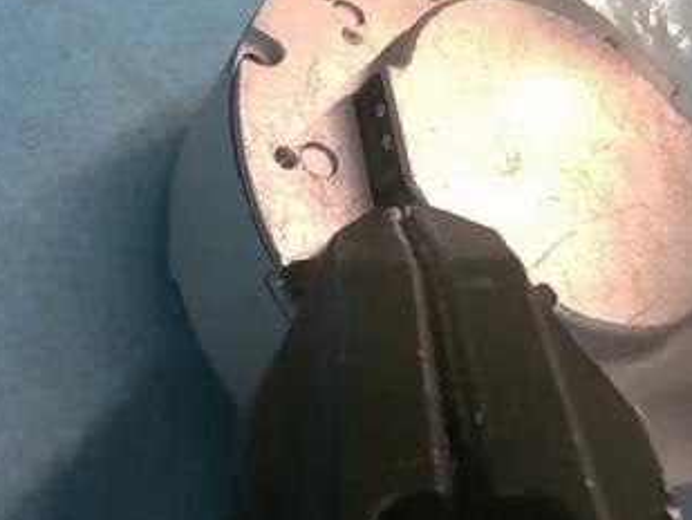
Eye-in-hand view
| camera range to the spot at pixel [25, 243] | 12.2 cm |
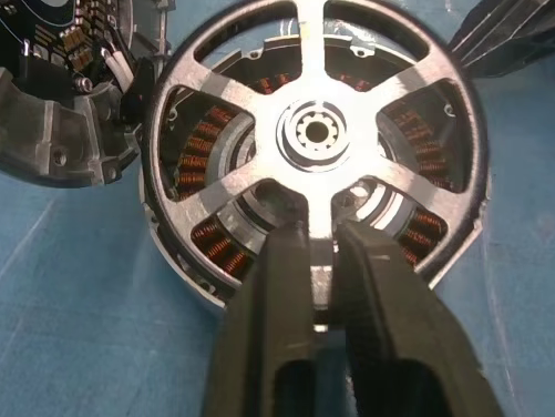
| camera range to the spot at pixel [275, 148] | 10.3 cm |
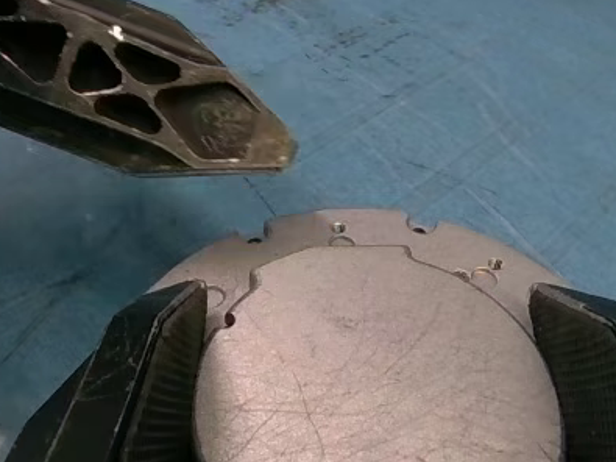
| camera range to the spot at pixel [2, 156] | 18.5 cm |
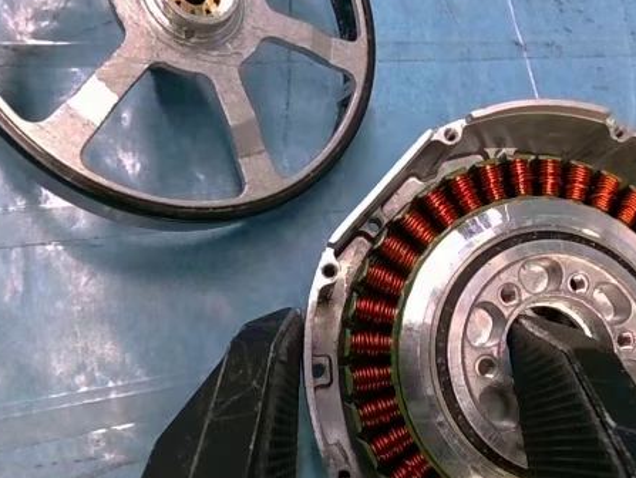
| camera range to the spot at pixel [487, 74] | 15.3 cm |
